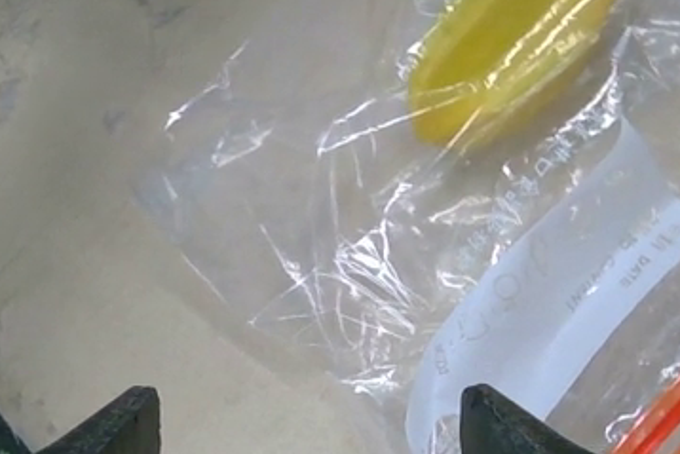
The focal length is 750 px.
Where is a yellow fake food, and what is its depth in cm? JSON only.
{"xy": [515, 38], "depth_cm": 28.8}
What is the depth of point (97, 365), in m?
0.41
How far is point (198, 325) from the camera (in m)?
0.39
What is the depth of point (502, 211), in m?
0.32
